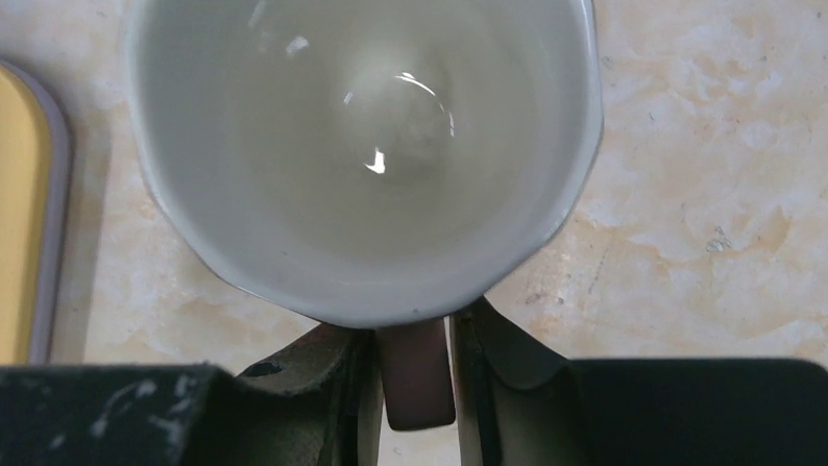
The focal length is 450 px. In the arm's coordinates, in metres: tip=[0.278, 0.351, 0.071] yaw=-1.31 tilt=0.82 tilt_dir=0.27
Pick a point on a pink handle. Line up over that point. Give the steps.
Pink handle: pixel (417, 383)
Going straight down, the gripper lands at: (422, 280)
Offset right in the picture ≈ 0.001 m
Offset up in the picture ≈ -0.014 m
Picture right, in the arm's axes = (cos(yaw), sin(yaw)) = (cos(-1.31), sin(-1.31)) = (0.258, -0.966)
Picture up, in the arm's axes = (-sin(yaw), cos(yaw)) = (0.966, 0.258)
Move = offset right * picture right + offset up * picture up = 0.001 * (0.258, -0.966) + (-0.014) * (0.966, 0.258) = (-0.013, -0.005) m
New position = tip + move = (0.278, 0.351) + (-0.013, -0.005) = (0.265, 0.346) m
Distance to move = sqrt((-0.013)^2 + (-0.005)^2) = 0.014 m
Lined up before moving (within 0.02 m)? 0.014 < 0.02, so yes
